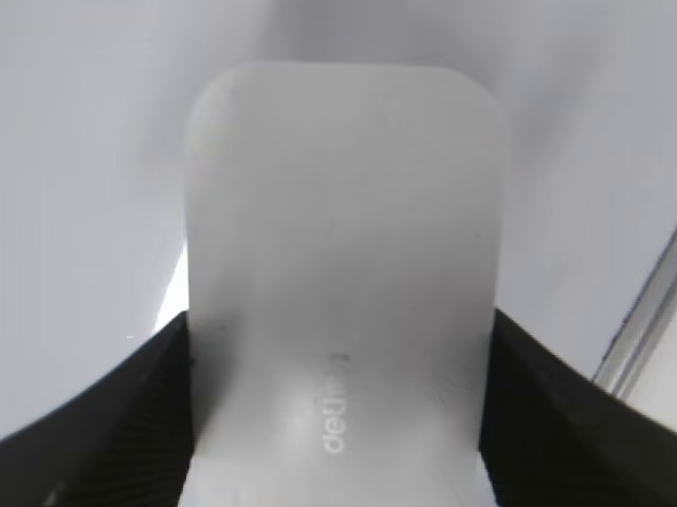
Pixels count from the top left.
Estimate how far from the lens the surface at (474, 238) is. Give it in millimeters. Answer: 108 mm
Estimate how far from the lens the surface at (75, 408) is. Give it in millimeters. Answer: 80 mm
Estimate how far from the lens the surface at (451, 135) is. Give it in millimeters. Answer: 104 mm
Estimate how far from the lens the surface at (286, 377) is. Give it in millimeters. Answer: 112 mm
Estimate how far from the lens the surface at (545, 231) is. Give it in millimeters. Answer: 210 mm
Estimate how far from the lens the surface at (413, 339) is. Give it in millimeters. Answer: 110 mm
